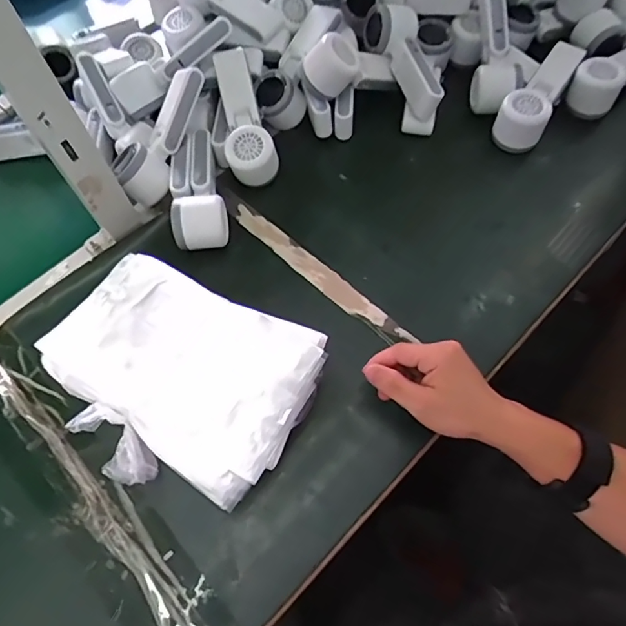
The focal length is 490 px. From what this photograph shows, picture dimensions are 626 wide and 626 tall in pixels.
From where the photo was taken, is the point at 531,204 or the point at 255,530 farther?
the point at 531,204

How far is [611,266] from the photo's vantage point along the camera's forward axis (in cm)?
118.9

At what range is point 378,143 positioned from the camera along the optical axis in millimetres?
635

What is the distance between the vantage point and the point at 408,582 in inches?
26.48

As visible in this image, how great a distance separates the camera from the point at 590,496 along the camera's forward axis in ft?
1.334

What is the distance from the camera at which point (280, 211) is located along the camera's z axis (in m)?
0.594

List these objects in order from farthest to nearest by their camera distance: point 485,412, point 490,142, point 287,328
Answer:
point 490,142
point 287,328
point 485,412

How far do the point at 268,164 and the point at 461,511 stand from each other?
0.533m

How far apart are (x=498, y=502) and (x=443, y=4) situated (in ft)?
2.158

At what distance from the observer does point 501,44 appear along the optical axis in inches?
23.42

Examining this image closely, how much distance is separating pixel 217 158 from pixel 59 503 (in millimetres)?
418

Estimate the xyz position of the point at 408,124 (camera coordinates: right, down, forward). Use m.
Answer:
(0.123, -0.243, 0.634)

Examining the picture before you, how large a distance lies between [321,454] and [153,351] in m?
0.183

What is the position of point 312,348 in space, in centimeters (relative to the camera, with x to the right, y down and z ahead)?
(0.0, 3.4, 46.4)

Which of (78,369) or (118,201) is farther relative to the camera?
(118,201)

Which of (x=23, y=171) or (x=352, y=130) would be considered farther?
(x=23, y=171)

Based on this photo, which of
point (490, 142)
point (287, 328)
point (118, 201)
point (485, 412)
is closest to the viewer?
point (485, 412)

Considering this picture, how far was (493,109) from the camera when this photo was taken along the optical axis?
2.100 feet

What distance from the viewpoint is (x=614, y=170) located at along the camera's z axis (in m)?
0.609

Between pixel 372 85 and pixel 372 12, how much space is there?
0.322 feet

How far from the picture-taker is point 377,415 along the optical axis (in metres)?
0.483

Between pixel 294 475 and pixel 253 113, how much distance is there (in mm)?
418

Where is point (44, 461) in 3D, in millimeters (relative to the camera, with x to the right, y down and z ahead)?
(-257, 142, 470)
